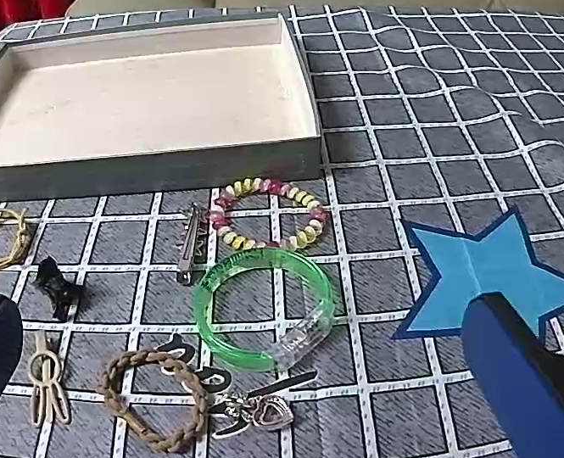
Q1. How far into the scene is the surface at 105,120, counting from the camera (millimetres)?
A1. Approx. 408 millimetres.

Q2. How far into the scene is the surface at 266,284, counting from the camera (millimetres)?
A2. Approx. 300 millimetres.

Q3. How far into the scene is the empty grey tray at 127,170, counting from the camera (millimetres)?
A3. Approx. 335 millimetres.

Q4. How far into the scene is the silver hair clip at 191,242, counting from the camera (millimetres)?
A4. Approx. 315 millimetres.

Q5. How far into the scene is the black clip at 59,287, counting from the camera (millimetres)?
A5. Approx. 282 millimetres.

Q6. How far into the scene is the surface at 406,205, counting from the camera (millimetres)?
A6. Approx. 342 millimetres.

